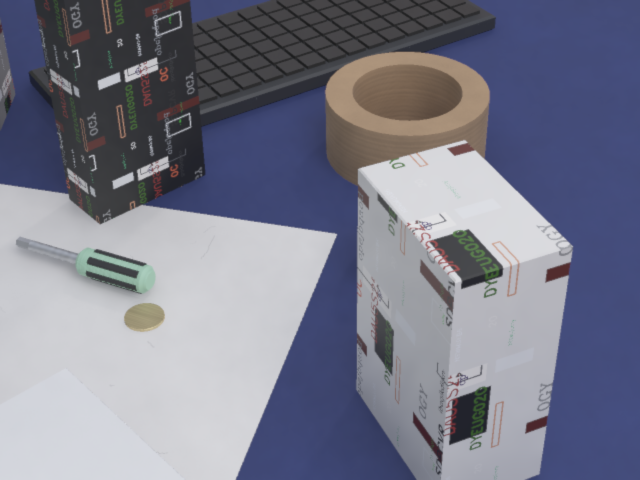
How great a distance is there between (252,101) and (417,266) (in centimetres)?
38.6

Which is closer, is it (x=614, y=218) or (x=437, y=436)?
(x=437, y=436)

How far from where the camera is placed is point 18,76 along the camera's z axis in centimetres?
93.5

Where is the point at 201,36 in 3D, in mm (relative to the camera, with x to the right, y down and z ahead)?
(-95, -163, 948)

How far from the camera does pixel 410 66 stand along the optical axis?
0.84 m

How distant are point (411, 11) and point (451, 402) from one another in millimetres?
512

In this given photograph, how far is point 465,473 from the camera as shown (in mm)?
575

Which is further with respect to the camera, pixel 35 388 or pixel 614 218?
pixel 614 218

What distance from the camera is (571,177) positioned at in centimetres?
81.3

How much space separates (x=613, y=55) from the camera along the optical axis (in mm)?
948

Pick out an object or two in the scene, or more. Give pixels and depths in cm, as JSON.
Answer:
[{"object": "box", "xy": [457, 314], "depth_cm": 50.6}]

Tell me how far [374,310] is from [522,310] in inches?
3.69

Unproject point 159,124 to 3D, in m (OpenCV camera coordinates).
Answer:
(-0.105, -0.075, 0.770)

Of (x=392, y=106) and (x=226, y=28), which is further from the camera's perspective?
(x=226, y=28)

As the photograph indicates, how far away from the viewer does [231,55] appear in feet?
3.05

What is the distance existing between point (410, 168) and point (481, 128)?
25.1cm

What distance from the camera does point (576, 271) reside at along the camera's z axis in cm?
73.2

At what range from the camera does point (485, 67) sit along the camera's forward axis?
93.6 cm
